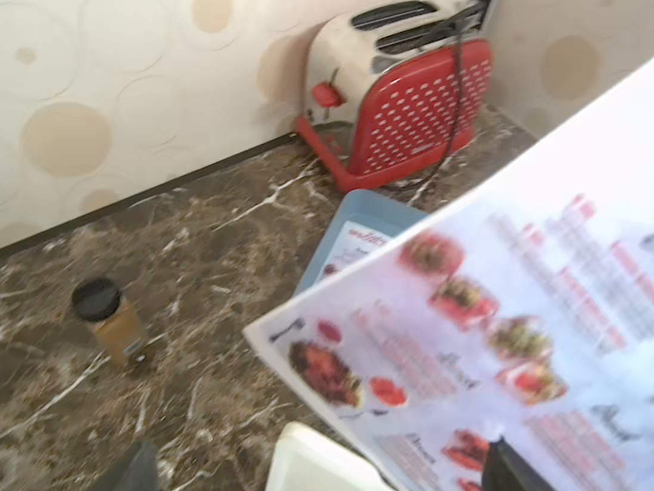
Q: Is 'go left' good advice for getting the gripper to the spice jar, judging by the camera view?
A: Yes.
Q: Which direction, left or right as seen in the image, should the menu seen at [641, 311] be nudged to get it closer to the spice jar?
A: Left.
Q: Using a camera frame where z increases straight out from the lens, is the z value of the spice jar larger than that of the menu?
A: Yes.
Q: To focus on the spice jar instead of the menu, should a photographer set the lens farther or nearer?
A: Farther.
Q: From the camera's view, to which side is the menu displaced from the gripper, right or left?
A: Right.
